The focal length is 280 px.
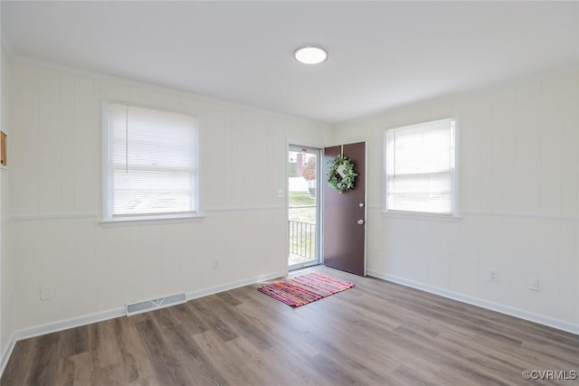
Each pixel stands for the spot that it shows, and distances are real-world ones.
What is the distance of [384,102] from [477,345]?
2.81 metres

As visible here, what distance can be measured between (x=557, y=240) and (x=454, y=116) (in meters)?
1.66

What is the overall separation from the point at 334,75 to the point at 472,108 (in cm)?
173

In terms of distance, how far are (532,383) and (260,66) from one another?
3231 millimetres

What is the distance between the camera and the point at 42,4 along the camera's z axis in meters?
1.74

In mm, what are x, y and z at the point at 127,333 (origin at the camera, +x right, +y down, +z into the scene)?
(-1492, 1289, 2562)

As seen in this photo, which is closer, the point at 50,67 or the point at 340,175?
the point at 50,67

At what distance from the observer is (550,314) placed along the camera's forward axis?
2.71 m

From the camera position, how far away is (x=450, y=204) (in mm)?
3441

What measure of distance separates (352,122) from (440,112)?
138cm

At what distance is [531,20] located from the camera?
6.16 ft

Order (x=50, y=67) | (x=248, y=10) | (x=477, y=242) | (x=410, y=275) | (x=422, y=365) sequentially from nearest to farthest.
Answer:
1. (x=248, y=10)
2. (x=422, y=365)
3. (x=50, y=67)
4. (x=477, y=242)
5. (x=410, y=275)

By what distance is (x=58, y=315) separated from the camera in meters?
2.59

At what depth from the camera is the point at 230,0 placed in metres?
1.69

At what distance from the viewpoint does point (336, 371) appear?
2037 mm

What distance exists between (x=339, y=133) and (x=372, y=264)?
7.33ft

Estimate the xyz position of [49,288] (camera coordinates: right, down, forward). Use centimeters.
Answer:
(-220, 88, 256)

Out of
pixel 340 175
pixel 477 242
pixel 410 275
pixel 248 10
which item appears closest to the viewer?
pixel 248 10

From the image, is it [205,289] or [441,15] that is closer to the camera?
[441,15]

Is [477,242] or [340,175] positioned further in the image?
[340,175]

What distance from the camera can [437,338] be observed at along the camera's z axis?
249 centimetres

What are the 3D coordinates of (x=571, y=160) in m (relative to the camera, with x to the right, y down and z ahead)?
(2.61, -0.30, 2.59)

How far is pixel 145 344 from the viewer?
2375 mm
